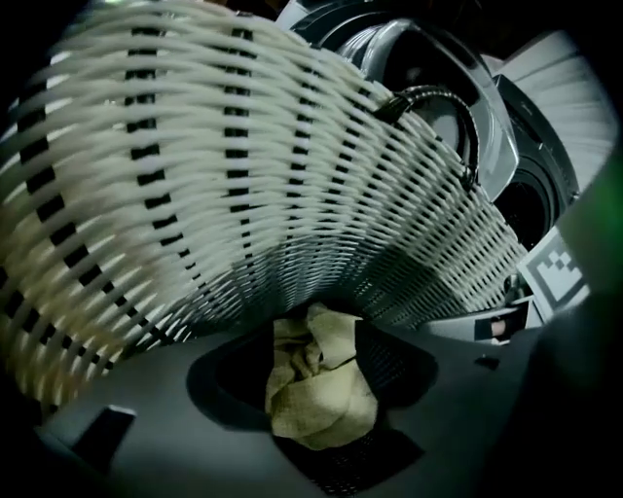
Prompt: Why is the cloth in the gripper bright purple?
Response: The cloth isn't purple; it's a yellowish beige.

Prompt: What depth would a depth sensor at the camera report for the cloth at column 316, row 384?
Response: 6.1 inches.

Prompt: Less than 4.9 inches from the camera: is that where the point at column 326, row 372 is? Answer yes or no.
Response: No.

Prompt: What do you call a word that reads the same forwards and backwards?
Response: It's called a palindrome, and "level" is an example.

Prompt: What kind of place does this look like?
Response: It looks like a laundry area, with what seem to be front-loading machines with round doors in the background.

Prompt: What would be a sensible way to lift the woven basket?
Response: Grip it by the dark handle on its rim and lift it slowly so that it stays level.

